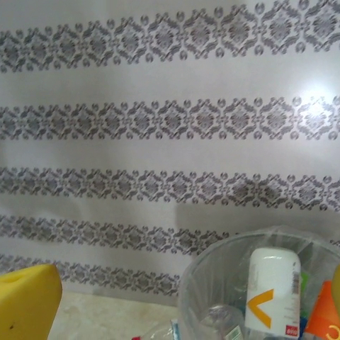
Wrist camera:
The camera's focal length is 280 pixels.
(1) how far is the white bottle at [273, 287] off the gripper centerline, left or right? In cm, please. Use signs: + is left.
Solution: -9.7
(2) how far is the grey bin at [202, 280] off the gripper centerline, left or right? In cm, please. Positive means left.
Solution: -1.2
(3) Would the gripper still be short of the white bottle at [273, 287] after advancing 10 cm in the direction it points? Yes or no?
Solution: yes
